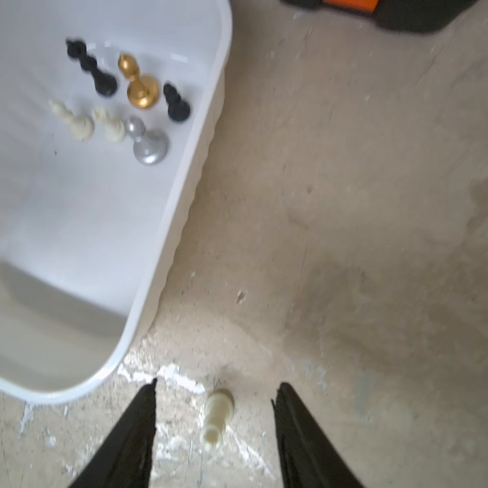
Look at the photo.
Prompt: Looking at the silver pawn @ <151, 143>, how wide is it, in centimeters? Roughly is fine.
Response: I'd say 2 cm.

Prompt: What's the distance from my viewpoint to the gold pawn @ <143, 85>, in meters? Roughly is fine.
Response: Looks like 0.21 m.

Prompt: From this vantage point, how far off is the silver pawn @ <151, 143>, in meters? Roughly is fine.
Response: Its depth is about 0.21 m.

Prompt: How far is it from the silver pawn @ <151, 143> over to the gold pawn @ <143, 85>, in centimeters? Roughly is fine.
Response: ~4 cm

